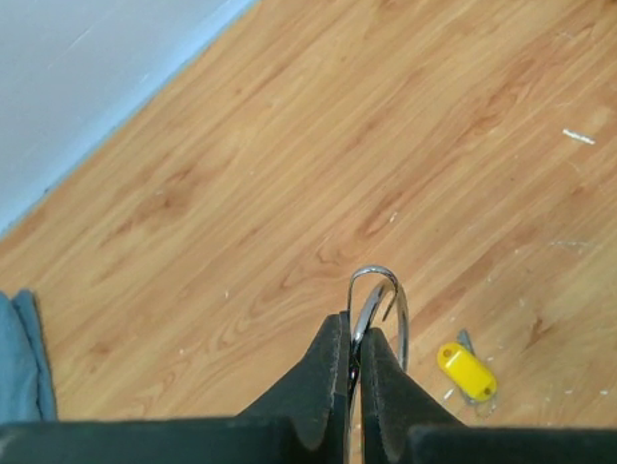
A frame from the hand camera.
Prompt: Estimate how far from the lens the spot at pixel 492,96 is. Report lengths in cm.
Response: 44.3 cm.

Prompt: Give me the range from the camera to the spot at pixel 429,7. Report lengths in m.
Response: 0.520 m.

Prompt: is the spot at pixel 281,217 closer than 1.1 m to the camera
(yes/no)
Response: Yes.

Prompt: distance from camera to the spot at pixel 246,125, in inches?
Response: 22.2 in.

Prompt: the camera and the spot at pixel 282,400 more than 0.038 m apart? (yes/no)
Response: Yes.

